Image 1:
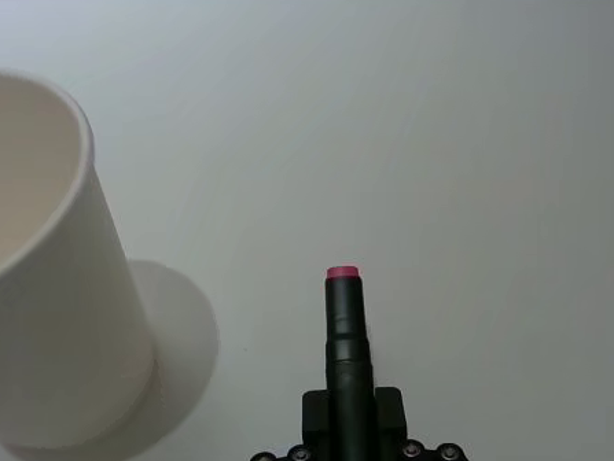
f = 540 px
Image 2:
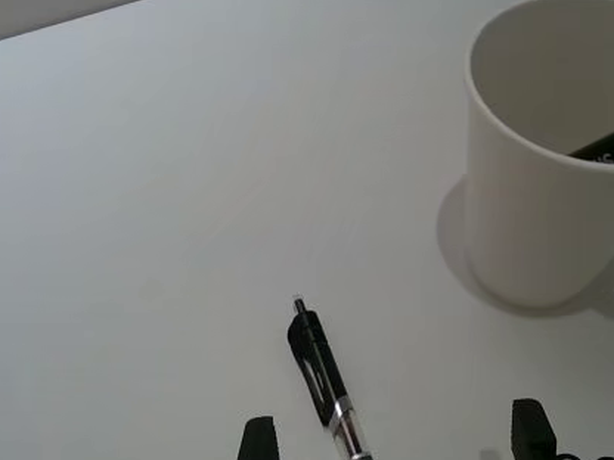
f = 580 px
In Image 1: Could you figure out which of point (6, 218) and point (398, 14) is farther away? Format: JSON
{"value": "point (398, 14)"}
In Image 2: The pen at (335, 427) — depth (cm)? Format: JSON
{"value_cm": 23.3}
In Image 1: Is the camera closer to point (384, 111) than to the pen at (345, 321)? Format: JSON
{"value": false}
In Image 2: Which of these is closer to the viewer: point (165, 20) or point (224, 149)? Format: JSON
{"value": "point (224, 149)"}
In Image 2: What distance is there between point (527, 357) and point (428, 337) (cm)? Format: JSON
{"value_cm": 4.4}
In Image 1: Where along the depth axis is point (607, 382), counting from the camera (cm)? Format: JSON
{"value_cm": 22.4}
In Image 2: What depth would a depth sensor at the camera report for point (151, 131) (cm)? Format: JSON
{"value_cm": 34.6}
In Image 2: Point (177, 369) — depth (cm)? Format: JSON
{"value_cm": 26.3}
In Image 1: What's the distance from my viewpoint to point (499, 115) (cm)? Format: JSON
{"value_cm": 32.6}
